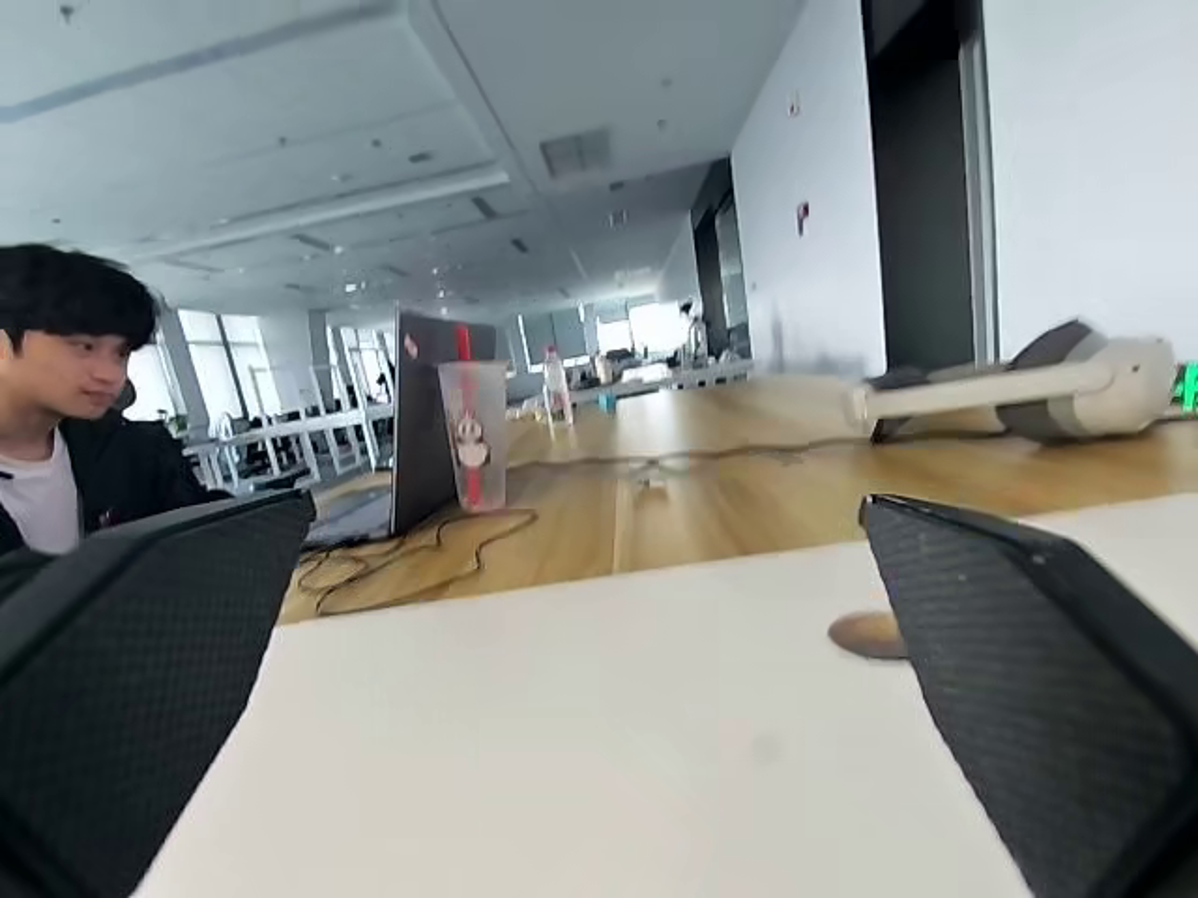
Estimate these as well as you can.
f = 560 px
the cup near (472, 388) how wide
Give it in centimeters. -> 6.3 centimeters.
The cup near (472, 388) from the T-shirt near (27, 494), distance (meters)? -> 0.706 meters.
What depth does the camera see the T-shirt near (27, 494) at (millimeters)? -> 792 millimeters.
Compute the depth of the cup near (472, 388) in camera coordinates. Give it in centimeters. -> 61.2 centimeters.
